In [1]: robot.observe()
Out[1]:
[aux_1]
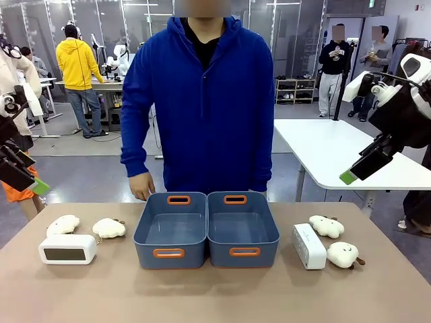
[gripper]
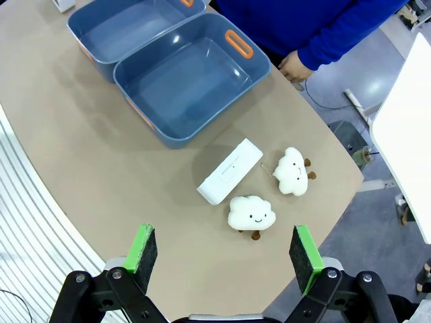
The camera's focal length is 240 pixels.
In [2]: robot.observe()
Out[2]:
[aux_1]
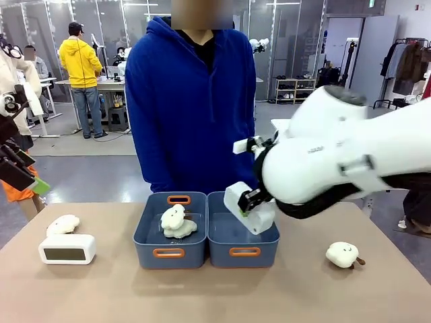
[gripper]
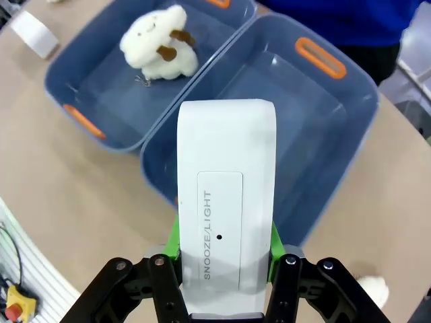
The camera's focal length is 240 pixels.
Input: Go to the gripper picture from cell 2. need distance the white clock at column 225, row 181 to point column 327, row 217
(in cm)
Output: 28.9
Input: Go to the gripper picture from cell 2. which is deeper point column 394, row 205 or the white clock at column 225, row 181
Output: point column 394, row 205
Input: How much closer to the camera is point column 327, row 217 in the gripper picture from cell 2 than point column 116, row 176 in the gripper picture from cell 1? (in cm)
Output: 12.0
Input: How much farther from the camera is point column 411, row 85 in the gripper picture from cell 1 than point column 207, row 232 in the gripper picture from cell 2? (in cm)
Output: 66.3
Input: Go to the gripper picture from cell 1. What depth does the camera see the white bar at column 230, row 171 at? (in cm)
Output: 43.4
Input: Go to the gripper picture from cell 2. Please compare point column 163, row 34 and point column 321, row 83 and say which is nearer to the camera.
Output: point column 163, row 34
